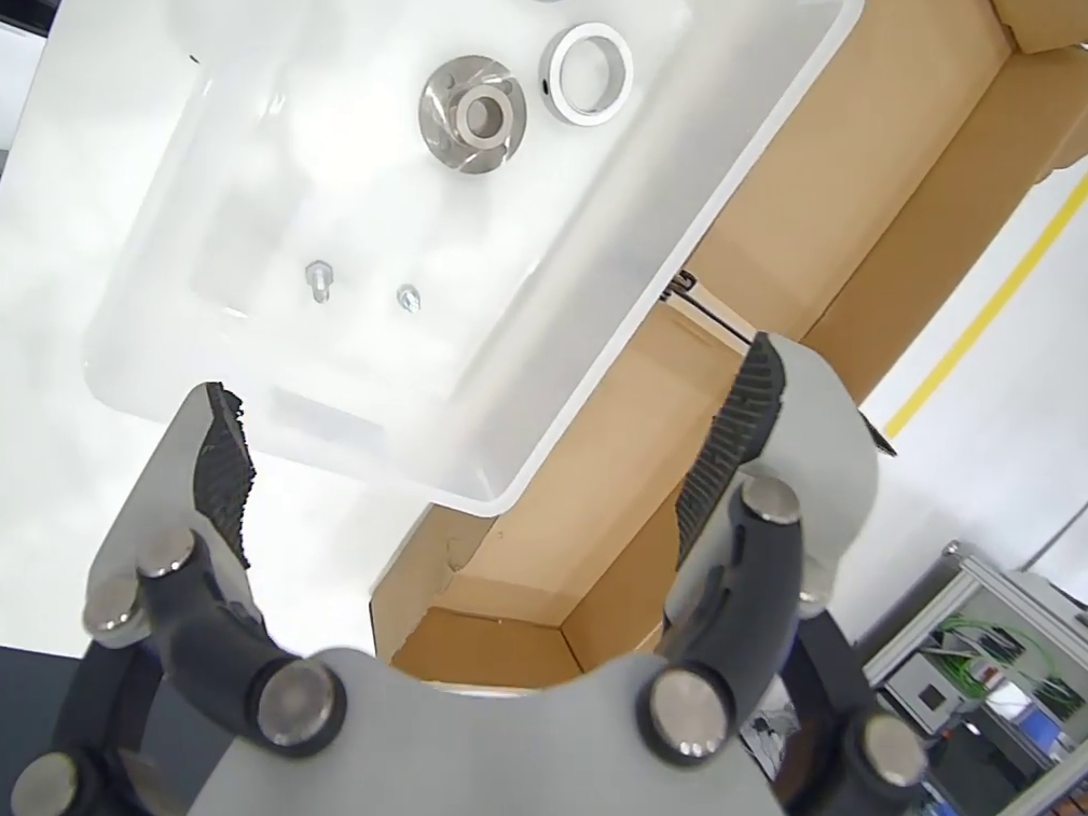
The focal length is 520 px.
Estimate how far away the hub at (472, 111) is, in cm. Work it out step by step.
True span ≈ 5.7 cm
Endpoints: (472, 55), (472, 175)
Apparent span = 175 − 55 = 120 px
Distance from the camera = focal length × true span / apparent span = 520 × 5.7 / 120 = 24.7 cm
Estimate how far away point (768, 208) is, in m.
0.348
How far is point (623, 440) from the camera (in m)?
0.412
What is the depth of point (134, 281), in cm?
19.2
